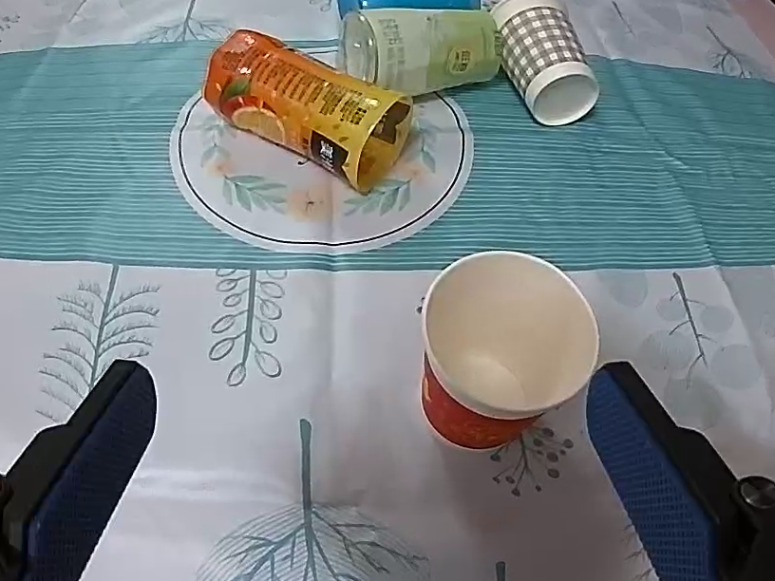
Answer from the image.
1. With sorted(objs, key=lambda o: -o.x), would the red paper cup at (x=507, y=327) appear after or before a detection at the image's centre column?
Before.
2. If one sentence says the red paper cup is not left of centre and another says the red paper cup is not right of centre, which sentence is wrong, the first or the second?
The second.
